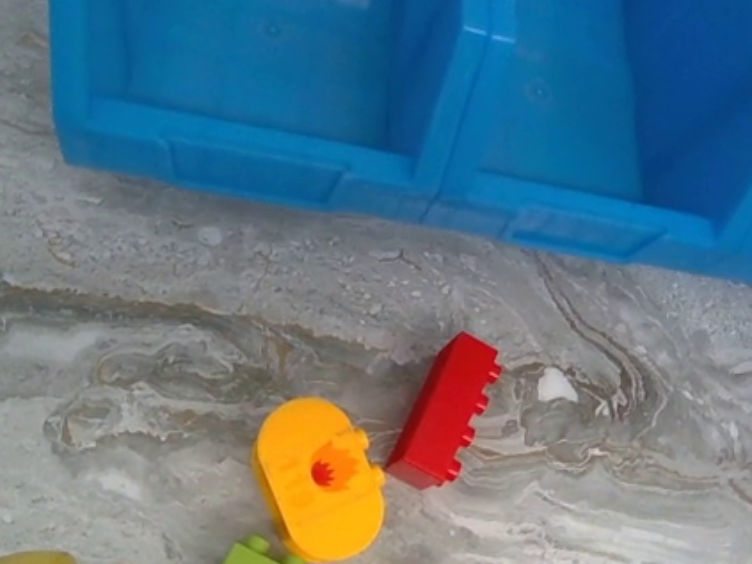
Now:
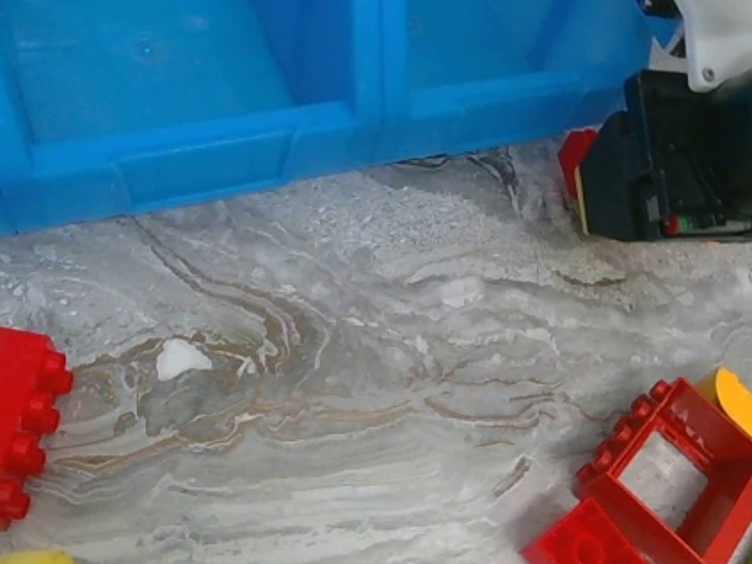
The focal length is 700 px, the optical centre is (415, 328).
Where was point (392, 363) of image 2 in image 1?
[709, 440]
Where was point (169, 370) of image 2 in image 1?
[546, 394]
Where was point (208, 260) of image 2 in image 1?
[585, 305]
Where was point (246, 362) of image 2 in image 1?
[602, 404]
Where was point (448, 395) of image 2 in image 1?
[747, 482]
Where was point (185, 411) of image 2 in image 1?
[554, 432]
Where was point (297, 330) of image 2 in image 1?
[643, 388]
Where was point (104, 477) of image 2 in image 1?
[490, 468]
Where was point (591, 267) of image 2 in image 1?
out of view
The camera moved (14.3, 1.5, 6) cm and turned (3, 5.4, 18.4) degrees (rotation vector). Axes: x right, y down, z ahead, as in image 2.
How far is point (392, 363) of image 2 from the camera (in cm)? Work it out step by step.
Same point in image 1: (709, 440)
Lens distortion: small
With the camera's turn undone = (709, 440) rotated by (-3, -5.4, -18.4) degrees = (662, 387)
Parallax in x = 662 - 392 = 270 px
Pixels from centre = 662 - 415 = 247 px
Depth = (focal length * move right - pixels from centre * move ahead) / parallax = (700 * 14.3 - 247 * 6) / 270 = (10010 - 1482) / 270 = 8528 / 270 = 31.6 cm
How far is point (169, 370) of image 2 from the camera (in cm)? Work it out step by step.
Same point in image 1: (546, 394)
Lens distortion: small
With the camera's turn undone = (546, 394) rotated by (-3, -5.4, -18.4) degrees = (500, 395)
Parallax in x = 500 - 169 = 331 px
Pixels from centre = 500 - 415 = 85 px
Depth = (focal length * move right - pixels from centre * move ahead) / parallax = (700 * 14.3 - 85 * 6) / 331 = (10010 - 510) / 331 = 9500 / 331 = 28.7 cm
